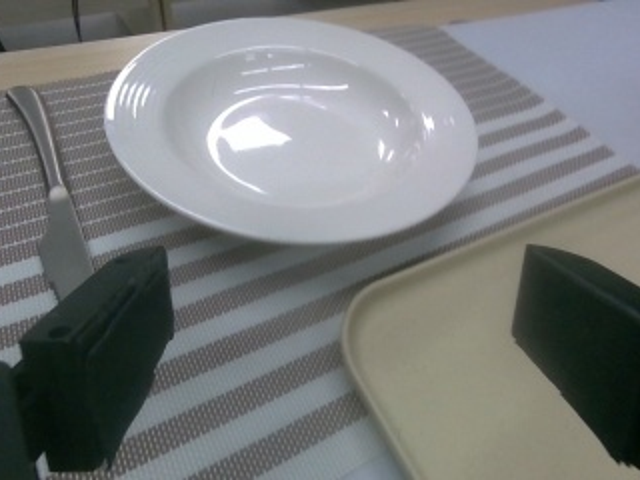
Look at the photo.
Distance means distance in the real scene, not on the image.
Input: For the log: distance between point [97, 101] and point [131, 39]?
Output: 13.1 cm
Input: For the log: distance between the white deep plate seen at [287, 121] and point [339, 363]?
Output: 16.5 cm
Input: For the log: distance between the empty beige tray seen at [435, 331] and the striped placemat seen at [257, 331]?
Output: 8.3 cm
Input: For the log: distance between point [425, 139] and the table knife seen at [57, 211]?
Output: 20.7 cm
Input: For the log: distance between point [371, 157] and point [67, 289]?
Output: 18.2 cm
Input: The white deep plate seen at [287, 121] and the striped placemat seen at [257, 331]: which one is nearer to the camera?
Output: the striped placemat
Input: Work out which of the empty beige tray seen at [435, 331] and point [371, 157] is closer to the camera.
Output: the empty beige tray seen at [435, 331]
